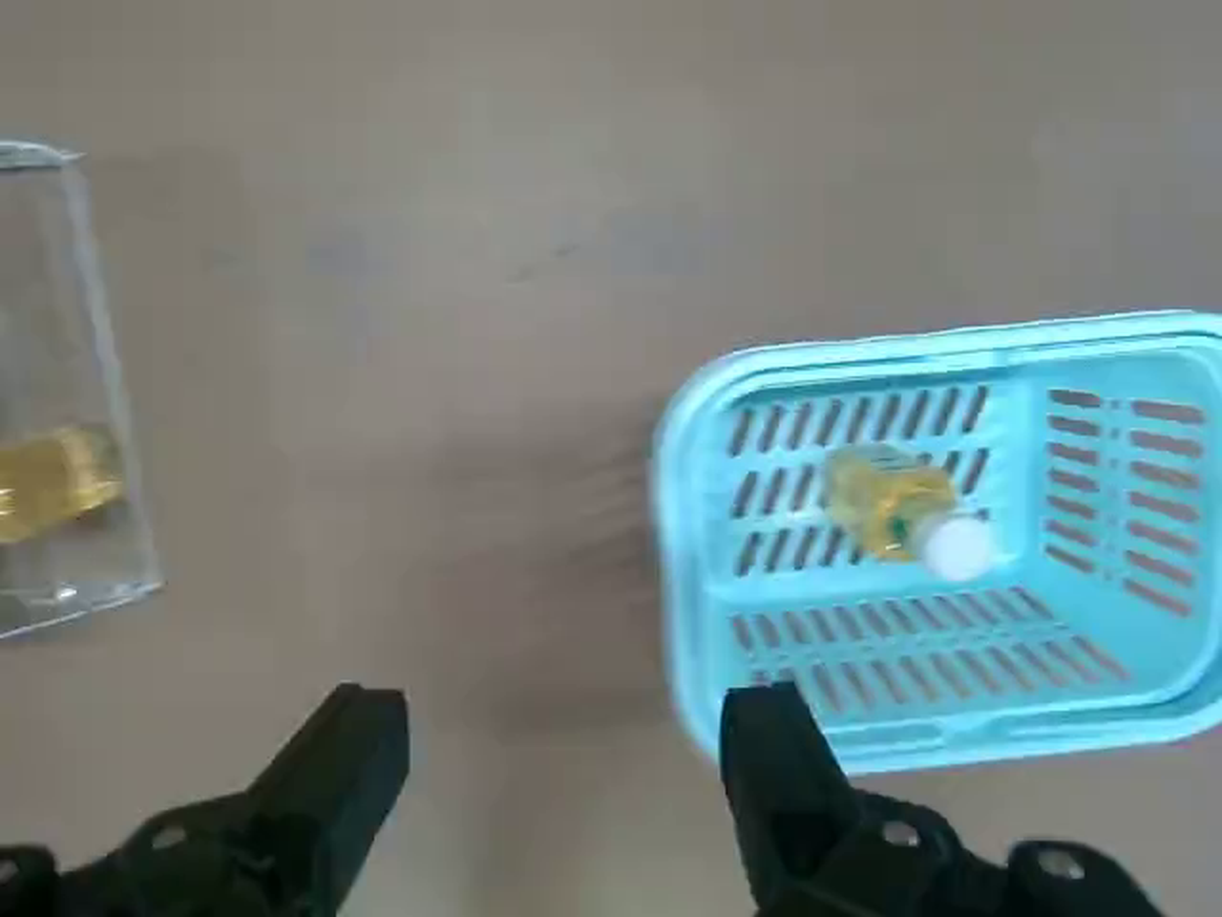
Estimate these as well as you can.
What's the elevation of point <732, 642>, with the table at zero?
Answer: about 5.9 cm
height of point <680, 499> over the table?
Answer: about 18.0 cm
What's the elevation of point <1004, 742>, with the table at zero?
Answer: about 17.5 cm
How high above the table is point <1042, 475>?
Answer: about 2.1 cm
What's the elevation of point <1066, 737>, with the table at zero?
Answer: about 17.4 cm
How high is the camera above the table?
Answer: about 53.5 cm
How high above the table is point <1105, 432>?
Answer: about 7.8 cm
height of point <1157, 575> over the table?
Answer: about 12.3 cm
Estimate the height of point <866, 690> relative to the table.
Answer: about 13.0 cm
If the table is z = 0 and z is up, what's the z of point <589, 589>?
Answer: about 0.0 cm
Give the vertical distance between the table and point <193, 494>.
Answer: about 0.0 cm
